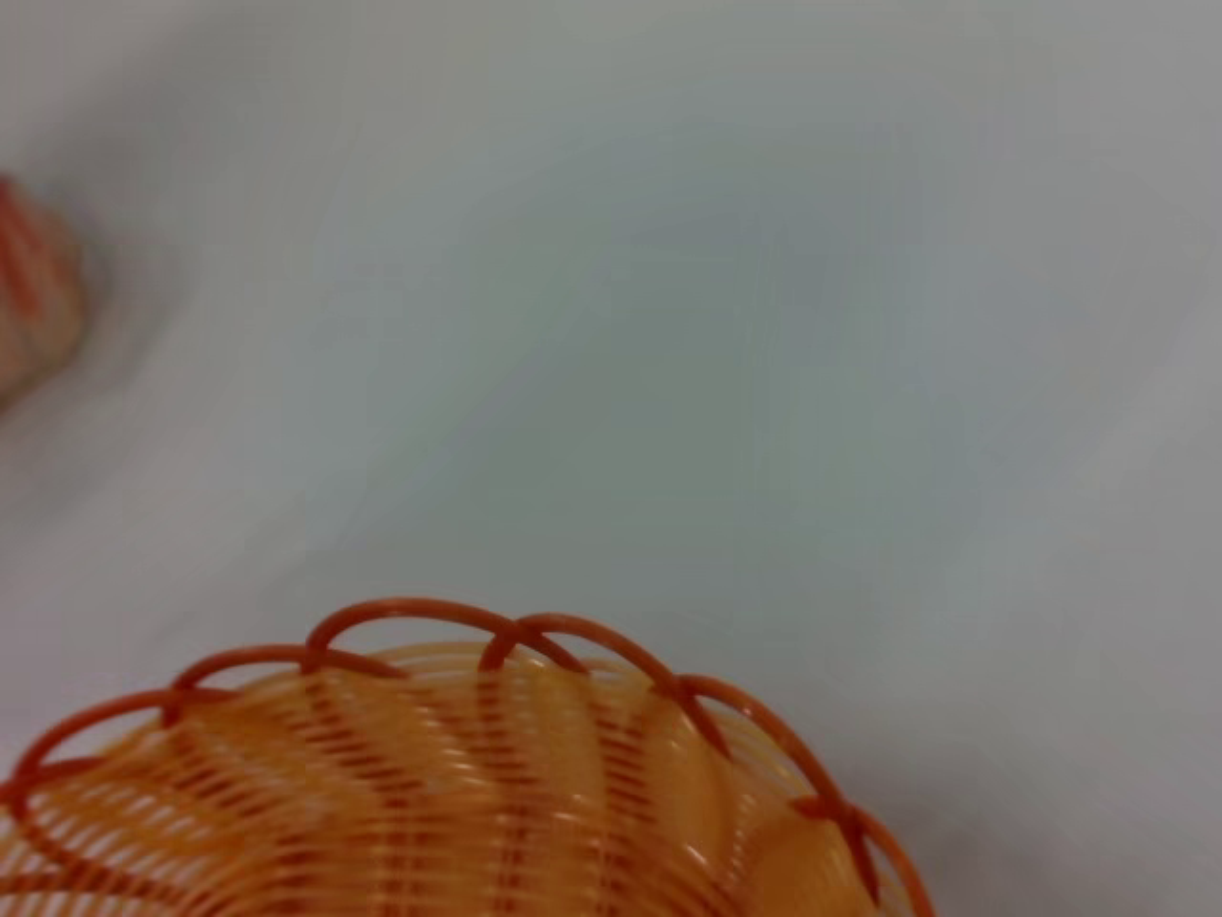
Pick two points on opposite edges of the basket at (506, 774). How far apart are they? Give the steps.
Physical span ≈ 16.9 cm
Opposite edges: (21, 757), (814, 757)
Apparent span = 814 − 21 = 793 px
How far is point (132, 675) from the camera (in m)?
0.27
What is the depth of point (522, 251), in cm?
30.6
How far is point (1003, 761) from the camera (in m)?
0.22
